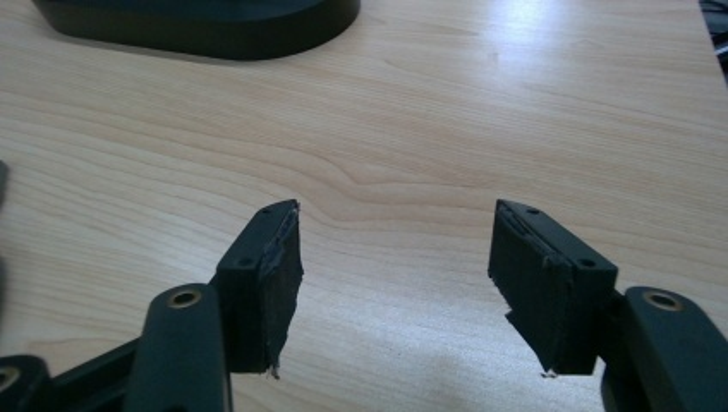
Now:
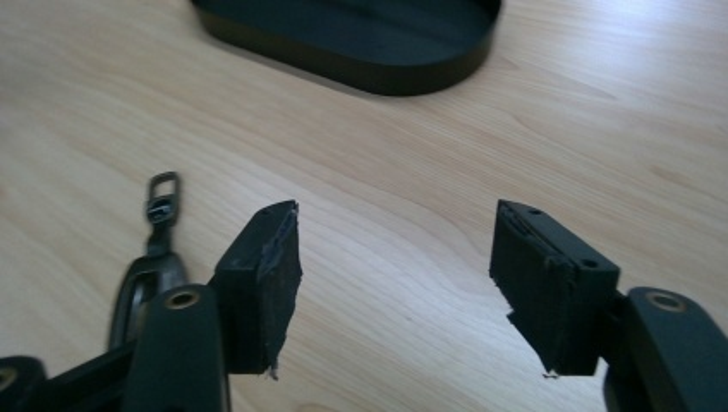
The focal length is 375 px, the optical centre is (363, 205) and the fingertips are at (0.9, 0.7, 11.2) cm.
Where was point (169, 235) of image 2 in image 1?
out of view
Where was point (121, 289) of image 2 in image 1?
out of view
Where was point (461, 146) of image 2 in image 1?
[332, 92]
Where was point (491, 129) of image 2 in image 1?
[362, 73]
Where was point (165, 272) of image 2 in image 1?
out of view
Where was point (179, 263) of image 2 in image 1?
out of view
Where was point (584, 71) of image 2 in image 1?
[449, 17]
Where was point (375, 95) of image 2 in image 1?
[240, 61]
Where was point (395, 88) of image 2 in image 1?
[260, 49]
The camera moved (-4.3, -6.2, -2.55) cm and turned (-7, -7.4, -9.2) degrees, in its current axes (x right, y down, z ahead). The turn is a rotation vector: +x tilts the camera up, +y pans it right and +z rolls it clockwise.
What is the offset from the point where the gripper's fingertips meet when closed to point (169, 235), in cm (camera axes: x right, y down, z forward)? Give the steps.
In image 1: out of view, so can't triangulate
Depth by eye ≈ 23.0 cm
Right of the camera = (x - centre x) × depth / focal length = (169 - 363) × 23.0 / 375 = -11.9 cm
Down from the camera = (y - centre y) × depth / focal length = (235 - 205) × 23.0 / 375 = 1.8 cm
Offset = (right, down, depth) - fingertips = (-11.9, 1.8, 23.0) - (0.9, 0.7, 11.2) = (-12.8, 1.1, 11.8) cm
If I closed now, would that point be between the fingertips? no
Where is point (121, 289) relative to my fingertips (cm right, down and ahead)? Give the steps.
In image 1: out of view, so can't triangulate
Depth by eye ≈ 20.3 cm
Right of the camera ≈ -13.3 cm
Down from the camera ≈ 4.6 cm
Offset = (right, down, depth) - fingertips = (-13.3, 4.6, 20.3) - (0.9, 0.7, 11.2) = (-14.2, 3.9, 9.1) cm
If I closed now, would that point be between the fingertips? no
